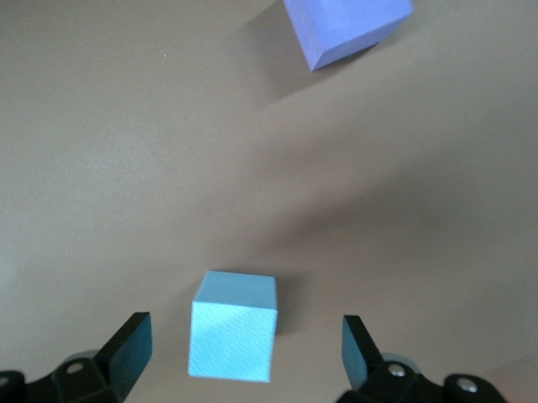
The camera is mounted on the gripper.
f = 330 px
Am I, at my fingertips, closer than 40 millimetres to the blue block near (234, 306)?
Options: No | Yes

No

